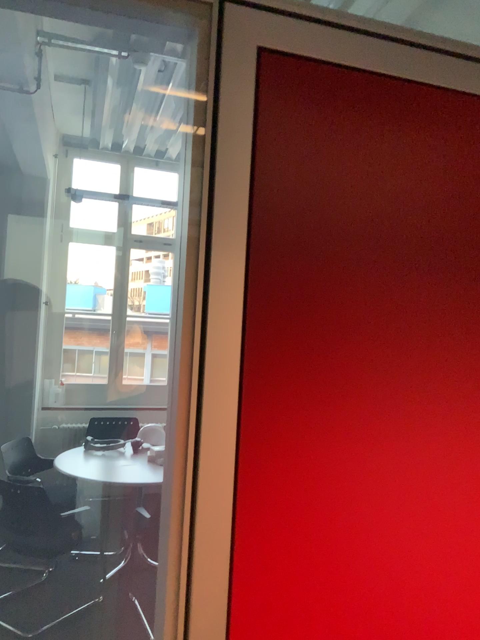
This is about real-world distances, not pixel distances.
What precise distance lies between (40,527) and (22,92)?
8.33 ft

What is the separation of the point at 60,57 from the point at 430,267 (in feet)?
11.2

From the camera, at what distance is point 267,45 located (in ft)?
2.39

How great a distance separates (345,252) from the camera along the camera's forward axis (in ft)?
2.48

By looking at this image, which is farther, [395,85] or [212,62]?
[395,85]

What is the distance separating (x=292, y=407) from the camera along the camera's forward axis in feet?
2.40

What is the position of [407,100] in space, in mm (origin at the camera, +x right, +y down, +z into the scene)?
(251, -318, 792)

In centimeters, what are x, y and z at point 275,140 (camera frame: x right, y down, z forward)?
(5, -24, 73)

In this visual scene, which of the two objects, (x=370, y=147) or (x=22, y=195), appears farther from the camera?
(x=22, y=195)

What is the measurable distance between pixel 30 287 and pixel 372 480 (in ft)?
15.3

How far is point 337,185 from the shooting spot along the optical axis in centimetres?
75

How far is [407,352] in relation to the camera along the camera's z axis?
0.79m

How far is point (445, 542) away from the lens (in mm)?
803

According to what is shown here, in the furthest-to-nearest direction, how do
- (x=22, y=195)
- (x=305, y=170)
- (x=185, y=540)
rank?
(x=22, y=195) → (x=305, y=170) → (x=185, y=540)

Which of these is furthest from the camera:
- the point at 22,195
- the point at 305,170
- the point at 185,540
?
the point at 22,195

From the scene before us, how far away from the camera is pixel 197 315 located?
0.69m

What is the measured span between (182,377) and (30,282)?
4.60m

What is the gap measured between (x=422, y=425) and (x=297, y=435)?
202mm

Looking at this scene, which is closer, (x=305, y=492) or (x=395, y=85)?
(x=305, y=492)

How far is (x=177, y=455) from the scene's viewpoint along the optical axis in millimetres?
699

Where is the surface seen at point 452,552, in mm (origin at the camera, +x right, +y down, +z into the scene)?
(325, 365, 808)

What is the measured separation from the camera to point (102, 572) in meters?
3.58

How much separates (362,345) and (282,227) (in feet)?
0.67
